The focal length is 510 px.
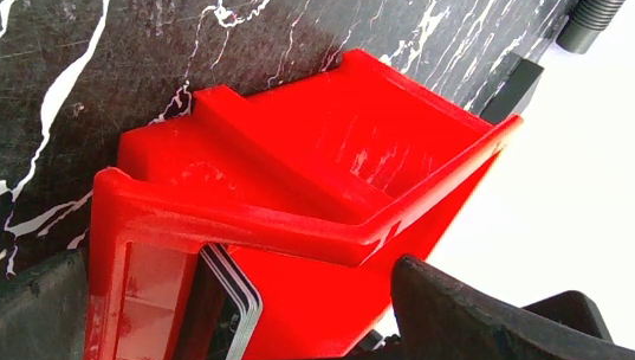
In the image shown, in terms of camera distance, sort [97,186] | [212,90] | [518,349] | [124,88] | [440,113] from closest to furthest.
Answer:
[518,349]
[97,186]
[124,88]
[212,90]
[440,113]

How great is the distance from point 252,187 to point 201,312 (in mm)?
40

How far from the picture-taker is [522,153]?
0.784m

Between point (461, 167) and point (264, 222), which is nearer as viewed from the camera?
point (264, 222)

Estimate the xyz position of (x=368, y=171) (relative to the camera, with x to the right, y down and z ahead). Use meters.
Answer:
(0.016, -0.003, 0.173)

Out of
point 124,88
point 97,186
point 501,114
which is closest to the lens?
point 97,186

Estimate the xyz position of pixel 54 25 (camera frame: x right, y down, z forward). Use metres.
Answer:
(-0.060, -0.036, 0.111)

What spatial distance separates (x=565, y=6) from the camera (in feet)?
2.145

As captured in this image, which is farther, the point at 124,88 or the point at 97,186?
the point at 124,88

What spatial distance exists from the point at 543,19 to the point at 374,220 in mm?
537

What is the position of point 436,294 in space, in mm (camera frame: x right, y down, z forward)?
(27, 26, 119)

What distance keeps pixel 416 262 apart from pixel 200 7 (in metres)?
0.094

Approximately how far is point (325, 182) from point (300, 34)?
7.8 cm

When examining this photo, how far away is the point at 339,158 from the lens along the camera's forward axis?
6.78 inches

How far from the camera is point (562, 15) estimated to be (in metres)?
0.681

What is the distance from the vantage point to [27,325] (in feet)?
0.330

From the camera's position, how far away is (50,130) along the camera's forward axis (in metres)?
0.127

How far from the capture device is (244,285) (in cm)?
14.2

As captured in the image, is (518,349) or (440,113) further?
(440,113)

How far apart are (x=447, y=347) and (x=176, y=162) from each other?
0.087 meters

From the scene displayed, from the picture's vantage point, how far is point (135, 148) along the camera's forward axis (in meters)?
0.146

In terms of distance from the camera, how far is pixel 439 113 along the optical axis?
0.701 ft

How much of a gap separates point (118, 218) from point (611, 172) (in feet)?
2.496
